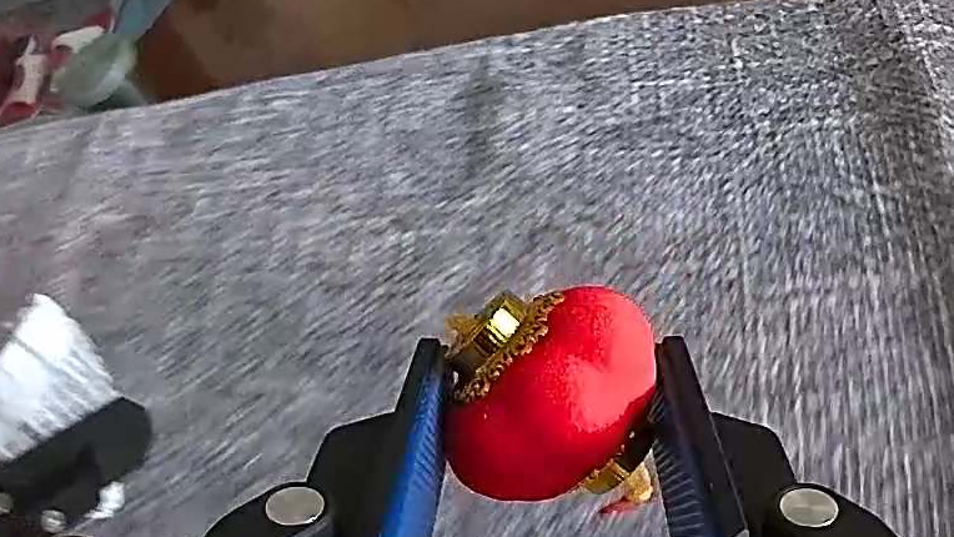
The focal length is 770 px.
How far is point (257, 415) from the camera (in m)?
0.195
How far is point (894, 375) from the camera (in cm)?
16.2
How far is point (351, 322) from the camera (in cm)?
20.6
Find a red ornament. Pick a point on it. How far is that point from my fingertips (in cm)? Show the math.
Where the fingertips would meet: pixel (549, 388), depth: about 12.9 cm
Red ornament: pixel (555, 411), depth: about 10.3 cm
Forward = object depth - fingertip depth = 10.3 - 12.9 = -2.6 cm
Right of the fingertips: about 0.1 cm
Down from the fingertips: about -0.4 cm
Straight-line distance = sqrt(forward^2 + right^2 + down^2) = sqrt((-2.6)^2 + 0.1^2 + (-0.4)^2) = 2.6 cm
